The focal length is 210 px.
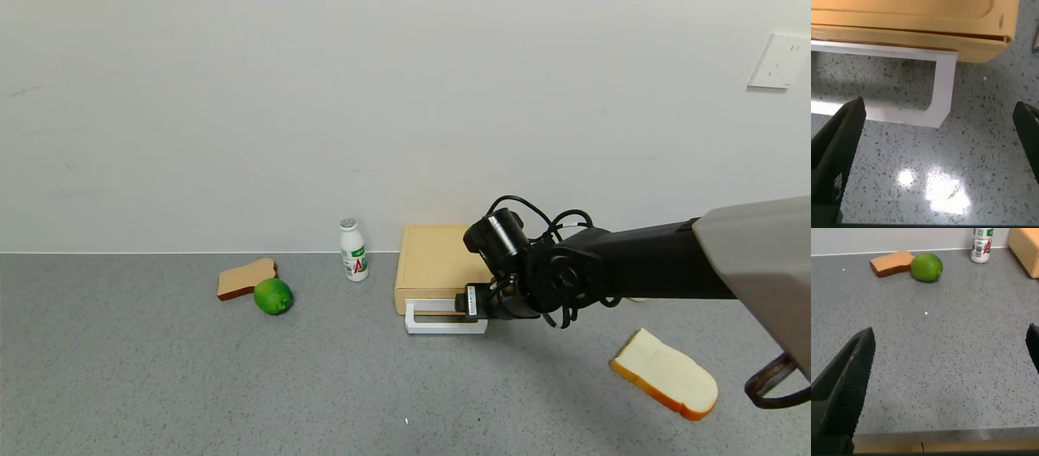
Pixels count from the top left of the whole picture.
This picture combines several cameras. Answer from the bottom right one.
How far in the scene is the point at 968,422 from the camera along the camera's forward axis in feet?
0.84

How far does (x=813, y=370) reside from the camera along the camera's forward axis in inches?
12.96

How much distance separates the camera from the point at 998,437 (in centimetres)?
25.5

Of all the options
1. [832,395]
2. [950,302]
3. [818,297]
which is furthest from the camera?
[818,297]

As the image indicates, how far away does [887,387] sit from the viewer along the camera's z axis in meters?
0.30

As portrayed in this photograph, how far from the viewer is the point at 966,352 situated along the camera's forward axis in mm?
336

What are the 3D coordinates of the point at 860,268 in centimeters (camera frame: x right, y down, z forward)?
(-17.5, -20.3, 56.7)

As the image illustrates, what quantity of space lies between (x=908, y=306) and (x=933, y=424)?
0.844ft

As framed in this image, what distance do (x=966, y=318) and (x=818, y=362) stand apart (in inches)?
10.71

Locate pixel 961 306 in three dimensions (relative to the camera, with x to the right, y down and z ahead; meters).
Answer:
(0.077, -0.075, 0.426)

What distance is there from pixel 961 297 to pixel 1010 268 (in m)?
0.20

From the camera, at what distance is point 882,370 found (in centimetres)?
32.1

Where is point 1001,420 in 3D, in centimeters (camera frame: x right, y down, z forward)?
(9.7, 9.9, 25.5)

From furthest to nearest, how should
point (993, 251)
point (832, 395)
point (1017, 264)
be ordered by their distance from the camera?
point (993, 251), point (1017, 264), point (832, 395)

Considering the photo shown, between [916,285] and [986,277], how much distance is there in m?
0.17

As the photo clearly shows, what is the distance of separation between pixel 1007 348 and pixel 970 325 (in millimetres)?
82

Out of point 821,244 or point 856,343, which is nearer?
point 856,343

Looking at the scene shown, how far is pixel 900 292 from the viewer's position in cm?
47.3

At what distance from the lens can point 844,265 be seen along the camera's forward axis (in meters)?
0.59

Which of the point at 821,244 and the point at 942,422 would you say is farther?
the point at 821,244

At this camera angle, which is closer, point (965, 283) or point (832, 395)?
point (832, 395)

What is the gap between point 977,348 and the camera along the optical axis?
0.34 meters

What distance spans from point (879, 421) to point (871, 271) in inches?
16.31
